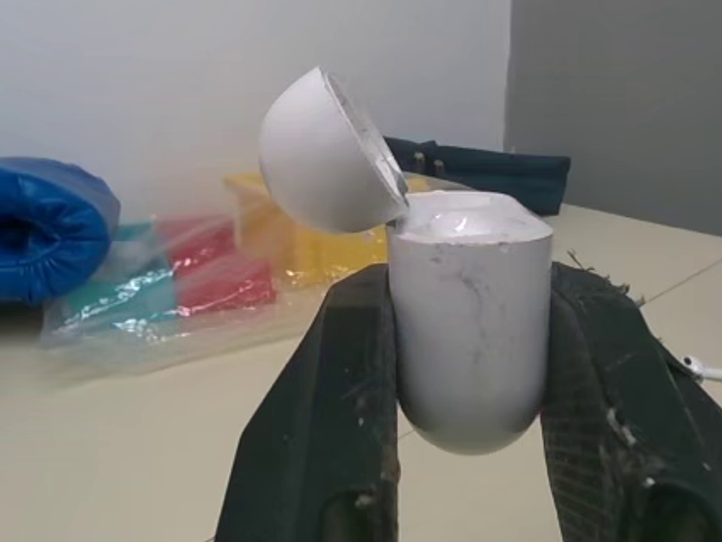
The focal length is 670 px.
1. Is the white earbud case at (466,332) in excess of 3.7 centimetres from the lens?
Yes
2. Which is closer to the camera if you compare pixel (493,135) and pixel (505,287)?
Pixel (505,287)
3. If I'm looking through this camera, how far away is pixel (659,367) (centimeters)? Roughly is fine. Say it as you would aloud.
Seven centimetres
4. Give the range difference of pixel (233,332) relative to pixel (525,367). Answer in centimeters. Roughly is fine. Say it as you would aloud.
Thirty-nine centimetres
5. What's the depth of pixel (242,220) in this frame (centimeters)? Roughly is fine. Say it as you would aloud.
Fifty-six centimetres
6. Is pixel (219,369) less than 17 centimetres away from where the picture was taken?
No
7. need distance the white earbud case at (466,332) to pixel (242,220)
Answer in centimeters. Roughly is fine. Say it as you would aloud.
Fifty centimetres
